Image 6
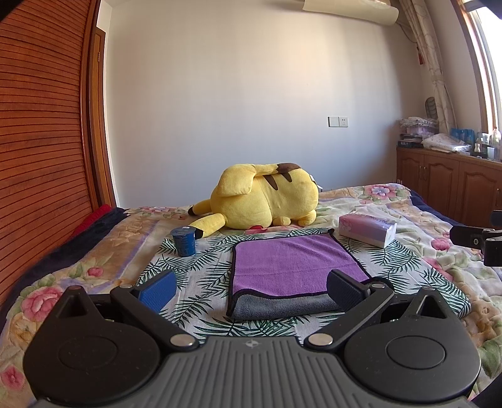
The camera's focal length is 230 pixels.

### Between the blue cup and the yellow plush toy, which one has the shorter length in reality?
blue cup

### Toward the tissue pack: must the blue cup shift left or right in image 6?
right

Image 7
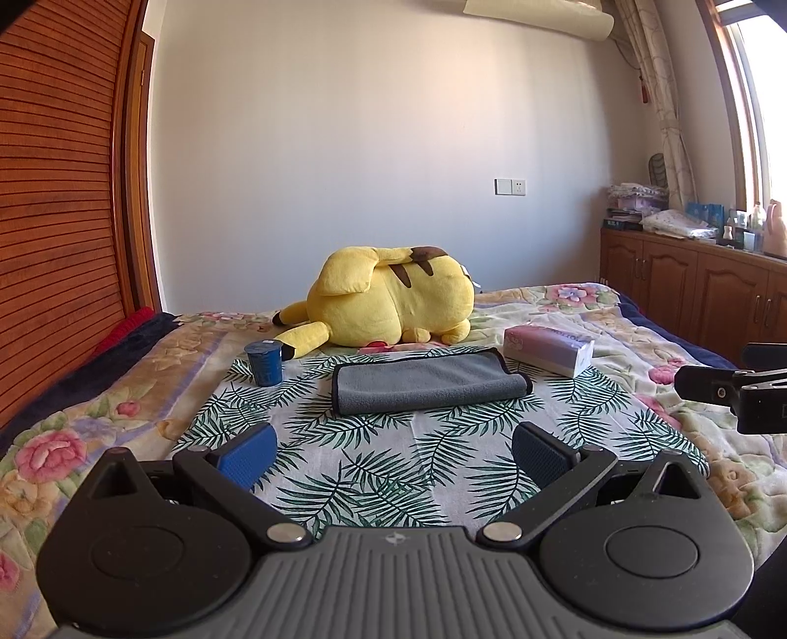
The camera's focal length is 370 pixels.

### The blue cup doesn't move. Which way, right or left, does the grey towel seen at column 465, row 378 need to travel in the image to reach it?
left

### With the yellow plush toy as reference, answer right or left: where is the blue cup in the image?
left

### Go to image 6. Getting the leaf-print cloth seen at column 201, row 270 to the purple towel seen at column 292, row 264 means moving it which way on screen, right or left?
right

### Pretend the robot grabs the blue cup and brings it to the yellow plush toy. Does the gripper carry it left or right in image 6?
right

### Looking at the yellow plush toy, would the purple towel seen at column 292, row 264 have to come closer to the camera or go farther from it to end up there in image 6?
farther

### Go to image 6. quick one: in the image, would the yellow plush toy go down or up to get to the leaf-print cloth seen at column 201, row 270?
down

